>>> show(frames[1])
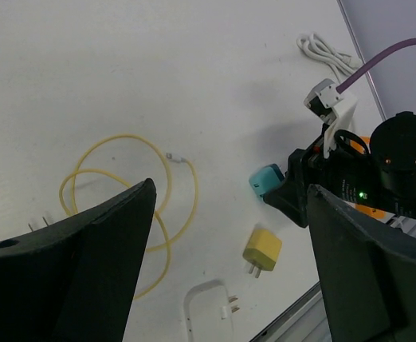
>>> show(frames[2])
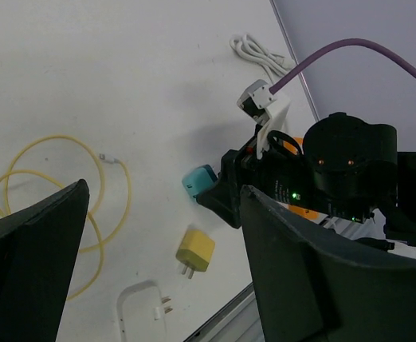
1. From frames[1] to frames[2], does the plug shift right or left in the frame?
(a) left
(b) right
(a)
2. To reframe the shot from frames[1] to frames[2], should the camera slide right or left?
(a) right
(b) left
(a)
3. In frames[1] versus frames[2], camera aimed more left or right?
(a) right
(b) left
(b)
